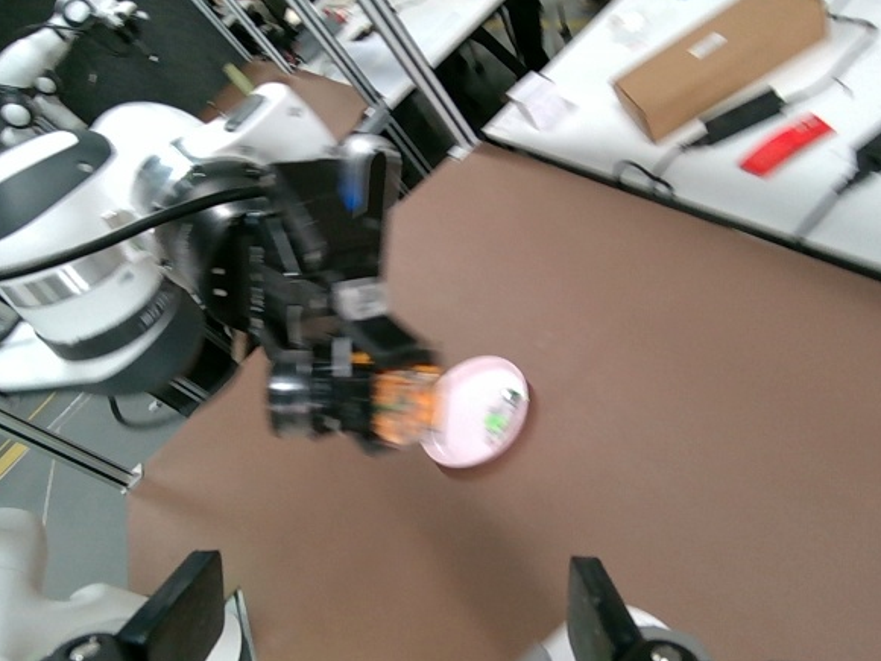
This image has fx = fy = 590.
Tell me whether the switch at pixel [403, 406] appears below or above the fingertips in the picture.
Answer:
above
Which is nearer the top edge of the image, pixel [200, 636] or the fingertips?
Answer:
the fingertips
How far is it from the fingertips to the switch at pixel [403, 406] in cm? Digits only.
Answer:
16.4
